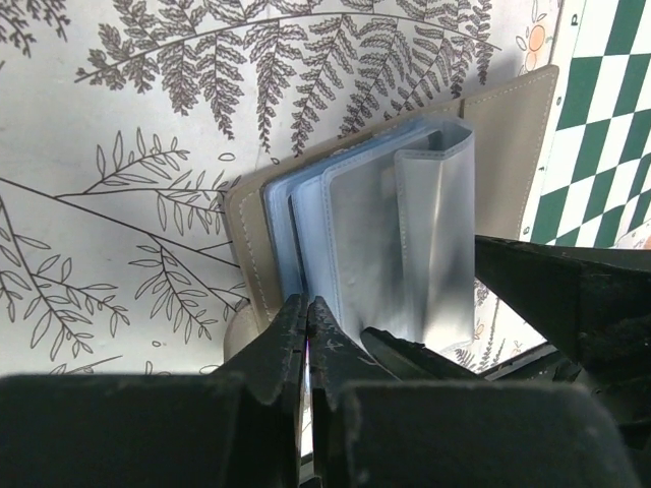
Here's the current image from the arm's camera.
Is the spot at <571, 38> more distant from the camera than 11 centimeters?
A. Yes
B. No
A. Yes
Is the spot at <531, 32> or the spot at <637, 232> the nearer one?
A. the spot at <637, 232>
B. the spot at <531, 32>
B. the spot at <531, 32>
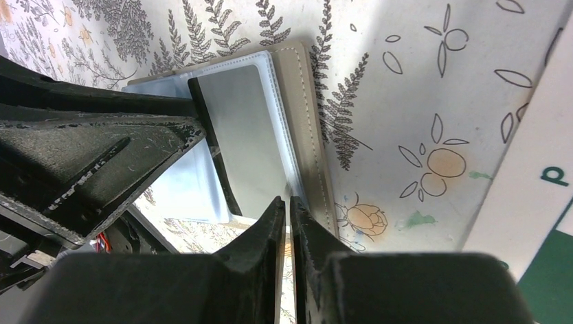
Is the spot at <80, 208> more distant from the camera than 30 centimeters?
A. No
B. Yes
A. No
Is the spot at <238, 71> or the spot at <537, 113> the nearer one?
A. the spot at <537, 113>
B. the spot at <238, 71>
A. the spot at <537, 113>
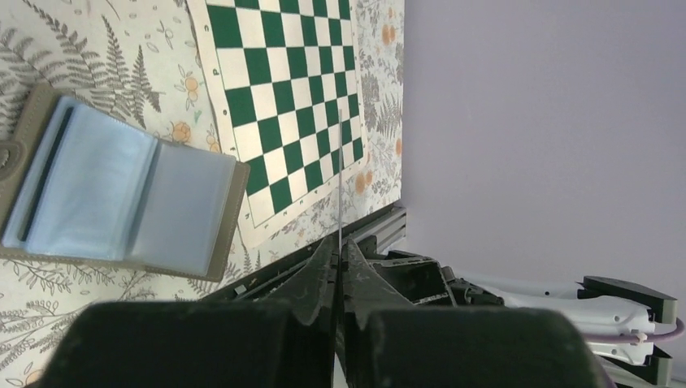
Is the spot at <175, 93> more distant from the camera than 60 centimeters?
A. Yes
B. No
B. No
Is the spot at <328, 83> or the spot at <431, 167> the nearer one?
A. the spot at <328, 83>
B. the spot at <431, 167>
A. the spot at <328, 83>
